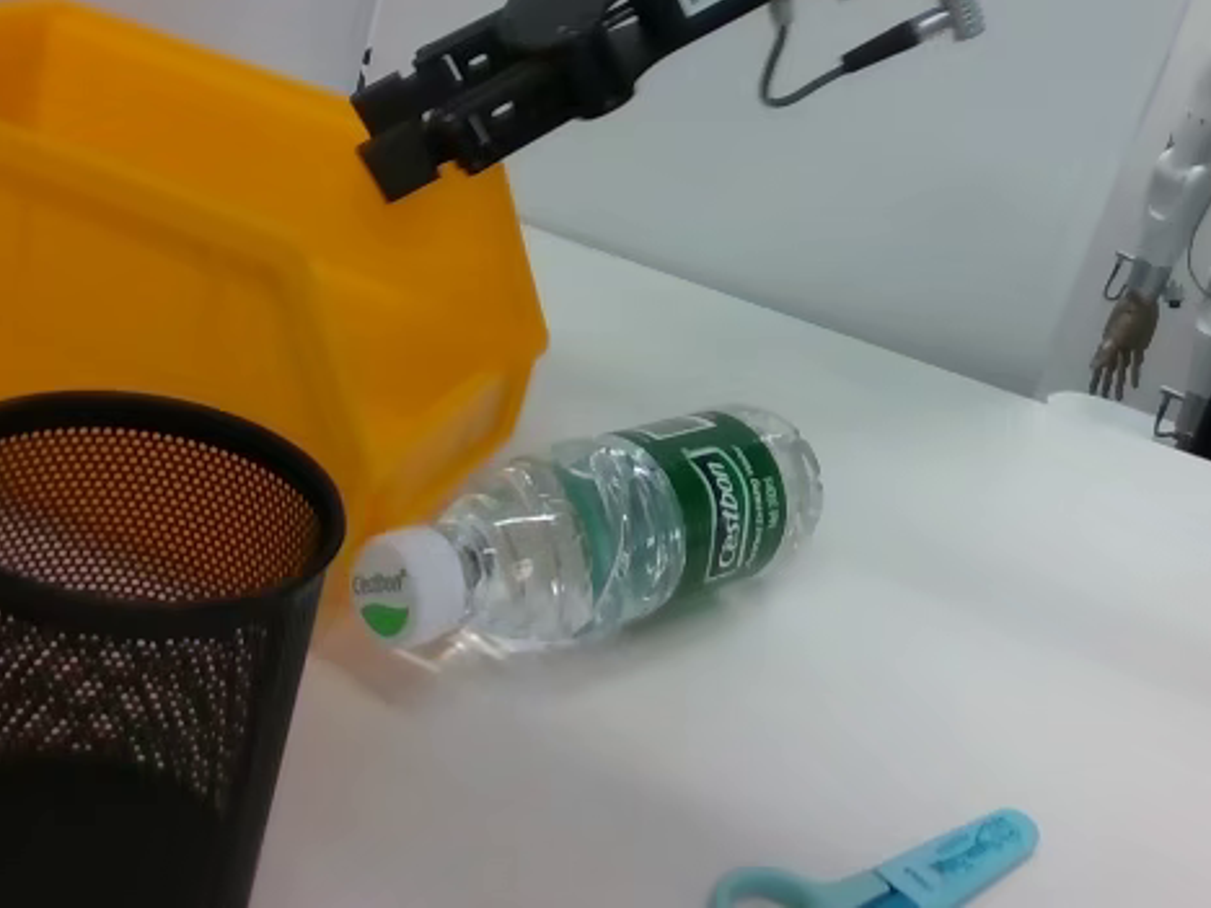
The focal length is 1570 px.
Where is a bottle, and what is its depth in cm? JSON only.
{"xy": [573, 544], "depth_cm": 46.2}
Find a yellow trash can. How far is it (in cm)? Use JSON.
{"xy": [60, 197], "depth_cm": 44.0}
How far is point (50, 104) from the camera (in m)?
0.578
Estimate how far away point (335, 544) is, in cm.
31.1
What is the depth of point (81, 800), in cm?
29.8
